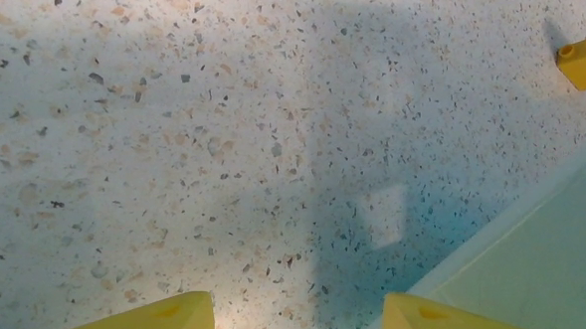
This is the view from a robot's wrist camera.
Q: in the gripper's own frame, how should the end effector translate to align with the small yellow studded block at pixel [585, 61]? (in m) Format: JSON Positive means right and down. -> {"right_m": 0.195, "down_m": -0.021}
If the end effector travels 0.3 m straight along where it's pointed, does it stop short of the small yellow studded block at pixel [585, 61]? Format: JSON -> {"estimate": false}
